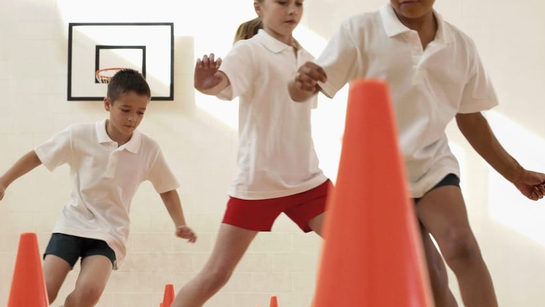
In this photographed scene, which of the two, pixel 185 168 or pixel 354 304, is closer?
pixel 354 304

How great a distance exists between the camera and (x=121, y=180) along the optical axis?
13.3 ft

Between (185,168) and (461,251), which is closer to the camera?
(461,251)

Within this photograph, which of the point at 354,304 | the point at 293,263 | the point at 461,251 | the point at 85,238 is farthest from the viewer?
the point at 293,263

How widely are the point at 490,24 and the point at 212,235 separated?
2.42 metres

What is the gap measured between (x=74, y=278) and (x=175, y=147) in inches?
45.1

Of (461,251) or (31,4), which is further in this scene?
(31,4)

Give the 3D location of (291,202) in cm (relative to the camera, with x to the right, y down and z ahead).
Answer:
(6, 17, 338)

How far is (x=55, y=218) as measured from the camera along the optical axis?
6.71 meters

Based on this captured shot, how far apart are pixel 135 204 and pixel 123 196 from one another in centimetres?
275

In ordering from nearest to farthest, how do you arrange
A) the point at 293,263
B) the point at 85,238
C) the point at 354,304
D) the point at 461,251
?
the point at 354,304 < the point at 461,251 < the point at 85,238 < the point at 293,263

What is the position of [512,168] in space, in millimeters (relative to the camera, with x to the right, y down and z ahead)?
(659, 43, 2832)

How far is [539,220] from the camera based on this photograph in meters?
7.04

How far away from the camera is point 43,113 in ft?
22.7

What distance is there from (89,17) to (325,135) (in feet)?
5.94

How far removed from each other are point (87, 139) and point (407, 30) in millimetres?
1754

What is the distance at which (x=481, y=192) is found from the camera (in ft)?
22.9

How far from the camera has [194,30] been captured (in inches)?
276

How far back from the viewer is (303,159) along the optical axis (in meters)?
3.43

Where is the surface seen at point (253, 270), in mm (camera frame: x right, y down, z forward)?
(-128, 791, 6797)

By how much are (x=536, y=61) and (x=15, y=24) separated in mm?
3609

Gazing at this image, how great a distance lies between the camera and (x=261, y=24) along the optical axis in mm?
3679

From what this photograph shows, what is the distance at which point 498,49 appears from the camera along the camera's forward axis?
716 cm
